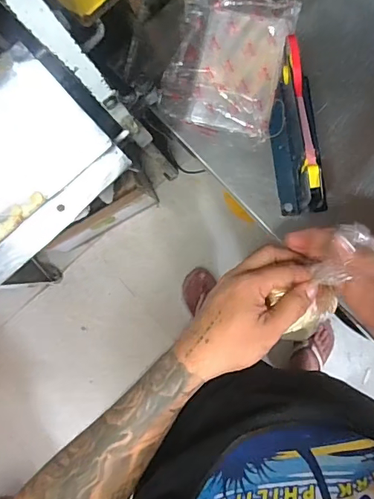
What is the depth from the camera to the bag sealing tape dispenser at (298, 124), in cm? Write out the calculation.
Edge pixels: (289, 35), (314, 213)
Real size across the view ≈ 25.0 cm
Size in pixels = √((314 - 289)² + (213 - 35)²) = 180 px
Focal length ≈ 440 px
Distance from the camera = focal length × real size / size in pixels = 440 × 25.0 / 180 = 61.1 cm
